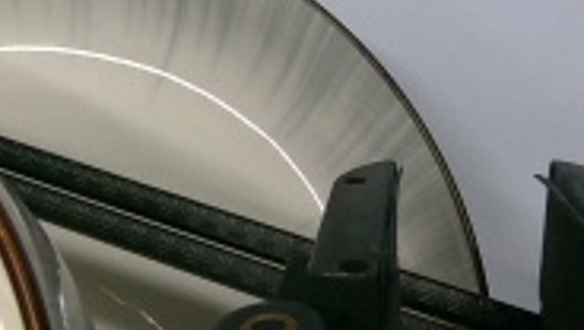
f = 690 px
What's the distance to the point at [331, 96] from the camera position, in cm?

The camera is 13.5 cm from the point at [331, 96].

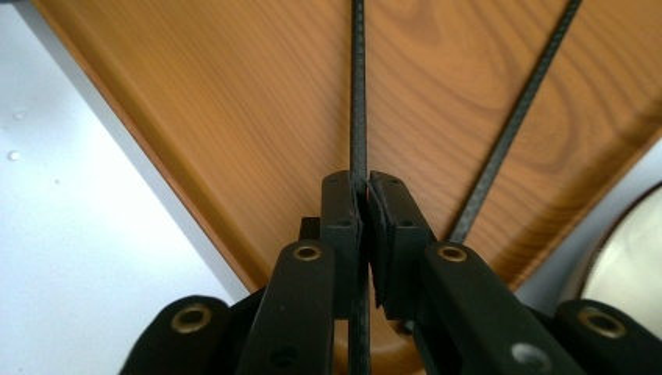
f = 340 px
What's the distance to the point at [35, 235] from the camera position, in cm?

The camera is 11.4 cm from the point at [35, 235].

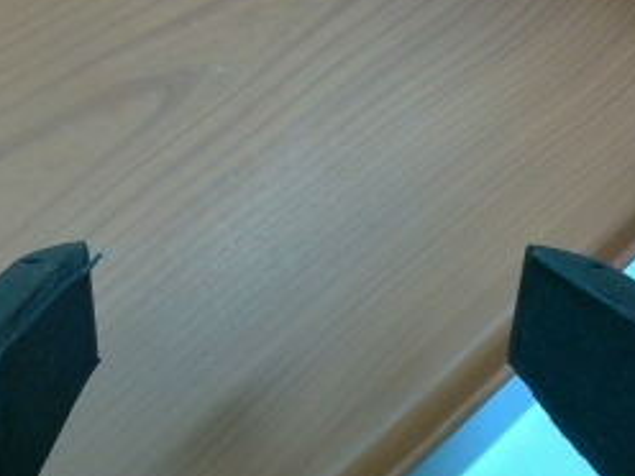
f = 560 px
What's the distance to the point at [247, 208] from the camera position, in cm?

The camera is 15.1 cm from the point at [247, 208].

